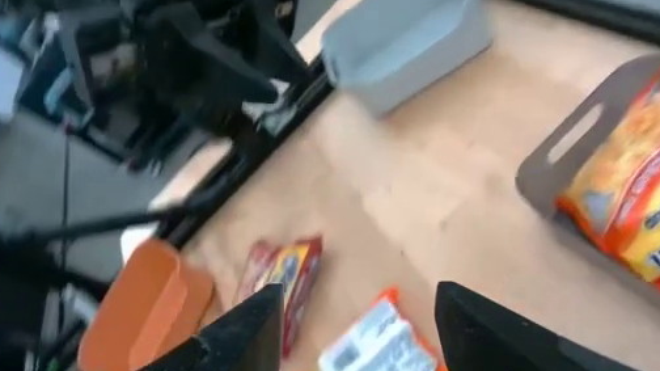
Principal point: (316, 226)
Prompt: Could you estimate how far the orange Maruchan packet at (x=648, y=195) is from the gripper's fingertips in each direction? Please give signed x, y, z in inches, where the axes are x right, y down, z forward.
Response: (8.8, -1.6, 7.3)

